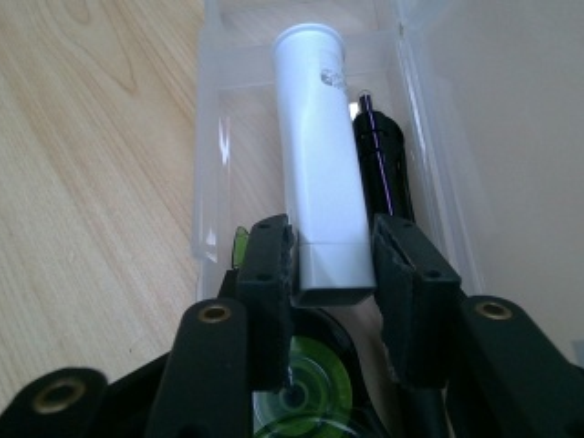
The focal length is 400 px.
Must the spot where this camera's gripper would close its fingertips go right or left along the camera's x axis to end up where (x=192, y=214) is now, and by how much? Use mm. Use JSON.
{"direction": "left", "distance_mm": 46}

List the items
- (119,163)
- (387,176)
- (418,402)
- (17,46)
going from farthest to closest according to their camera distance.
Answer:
1. (17,46)
2. (119,163)
3. (387,176)
4. (418,402)

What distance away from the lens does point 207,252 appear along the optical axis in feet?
0.448

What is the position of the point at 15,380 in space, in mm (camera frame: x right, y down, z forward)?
(-90, 52, 129)

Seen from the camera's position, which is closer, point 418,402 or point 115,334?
point 418,402

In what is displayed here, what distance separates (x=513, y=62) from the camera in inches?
5.89

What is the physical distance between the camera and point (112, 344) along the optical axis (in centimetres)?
12.9

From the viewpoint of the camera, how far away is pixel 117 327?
0.430ft

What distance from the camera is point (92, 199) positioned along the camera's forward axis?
5.84 inches

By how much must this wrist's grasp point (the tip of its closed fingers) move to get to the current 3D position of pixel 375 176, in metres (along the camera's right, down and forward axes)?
(0.017, -0.023, 0.019)

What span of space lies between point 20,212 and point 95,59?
0.238 ft

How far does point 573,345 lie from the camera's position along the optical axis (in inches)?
4.51

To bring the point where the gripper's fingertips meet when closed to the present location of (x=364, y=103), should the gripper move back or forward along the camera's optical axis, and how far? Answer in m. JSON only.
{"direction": "forward", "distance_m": 0.028}

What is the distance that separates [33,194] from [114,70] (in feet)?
0.200

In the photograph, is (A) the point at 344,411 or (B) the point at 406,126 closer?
(A) the point at 344,411

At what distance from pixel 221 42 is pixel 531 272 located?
0.146 m

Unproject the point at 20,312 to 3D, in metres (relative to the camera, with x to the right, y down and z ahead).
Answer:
(-0.093, 0.032, 0.136)

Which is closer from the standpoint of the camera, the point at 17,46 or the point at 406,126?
the point at 406,126

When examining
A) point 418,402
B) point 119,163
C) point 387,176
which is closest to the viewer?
point 418,402

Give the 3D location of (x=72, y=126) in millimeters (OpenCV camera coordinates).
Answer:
(-89, -37, 161)

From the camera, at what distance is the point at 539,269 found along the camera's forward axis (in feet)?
0.403

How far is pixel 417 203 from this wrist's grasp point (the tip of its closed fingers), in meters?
0.041

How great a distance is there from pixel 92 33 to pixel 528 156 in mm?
187

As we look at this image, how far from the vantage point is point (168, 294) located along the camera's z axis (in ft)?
0.436

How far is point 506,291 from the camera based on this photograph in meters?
0.122

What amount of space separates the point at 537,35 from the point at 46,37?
0.209 metres

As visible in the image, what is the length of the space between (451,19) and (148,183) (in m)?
0.137
